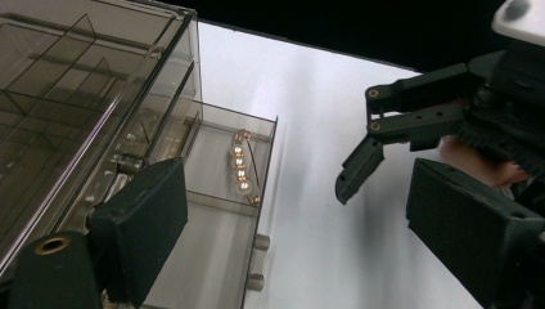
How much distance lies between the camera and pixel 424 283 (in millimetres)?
206

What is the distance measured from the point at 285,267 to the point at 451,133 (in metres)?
0.135

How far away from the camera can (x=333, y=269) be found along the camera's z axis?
20.0 cm

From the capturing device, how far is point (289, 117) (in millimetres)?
271

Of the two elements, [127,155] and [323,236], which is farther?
[323,236]

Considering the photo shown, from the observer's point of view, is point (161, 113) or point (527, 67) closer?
point (527, 67)

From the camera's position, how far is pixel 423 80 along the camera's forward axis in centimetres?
15.5

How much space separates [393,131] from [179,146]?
0.142 m

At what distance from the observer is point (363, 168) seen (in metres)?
0.159

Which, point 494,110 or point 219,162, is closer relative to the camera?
point 494,110

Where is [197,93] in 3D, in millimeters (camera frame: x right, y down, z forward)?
(-58, -47, 215)

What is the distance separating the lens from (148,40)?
0.586 feet

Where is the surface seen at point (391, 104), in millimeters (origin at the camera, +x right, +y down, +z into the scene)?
(71, -30, 167)

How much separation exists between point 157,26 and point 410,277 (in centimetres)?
24.6

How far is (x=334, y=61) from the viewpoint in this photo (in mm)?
330

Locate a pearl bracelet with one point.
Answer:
(242, 169)

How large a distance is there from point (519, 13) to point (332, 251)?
0.554 feet

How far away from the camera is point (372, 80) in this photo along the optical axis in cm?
32.3
